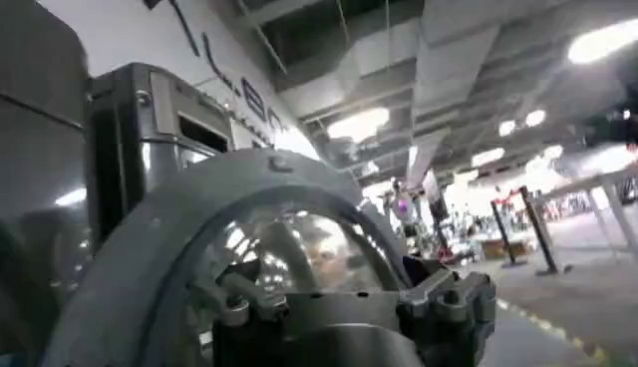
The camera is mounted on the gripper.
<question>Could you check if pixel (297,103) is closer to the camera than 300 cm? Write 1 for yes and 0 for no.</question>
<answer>0</answer>
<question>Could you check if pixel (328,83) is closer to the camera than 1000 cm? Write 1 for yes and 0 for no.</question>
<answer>1</answer>
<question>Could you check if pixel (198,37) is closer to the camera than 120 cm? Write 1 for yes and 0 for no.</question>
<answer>0</answer>
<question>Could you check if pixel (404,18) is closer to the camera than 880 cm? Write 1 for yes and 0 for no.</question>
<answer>1</answer>
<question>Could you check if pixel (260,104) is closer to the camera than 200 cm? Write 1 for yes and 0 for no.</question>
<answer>0</answer>
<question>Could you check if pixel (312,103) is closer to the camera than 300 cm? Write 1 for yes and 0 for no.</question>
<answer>0</answer>
